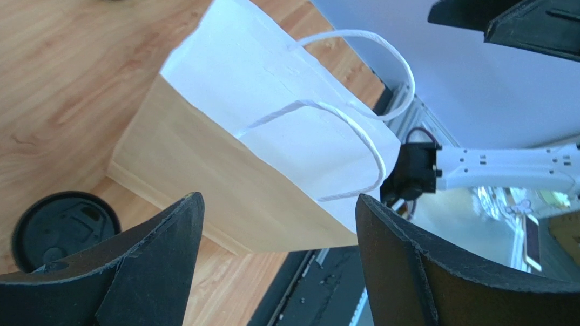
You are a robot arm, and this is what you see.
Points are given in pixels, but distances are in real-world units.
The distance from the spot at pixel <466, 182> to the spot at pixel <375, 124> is 299 mm.
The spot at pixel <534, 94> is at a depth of 740 mm.
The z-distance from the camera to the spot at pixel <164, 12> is 547 mm.
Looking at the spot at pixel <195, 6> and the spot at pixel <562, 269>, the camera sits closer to the spot at pixel <195, 6>.
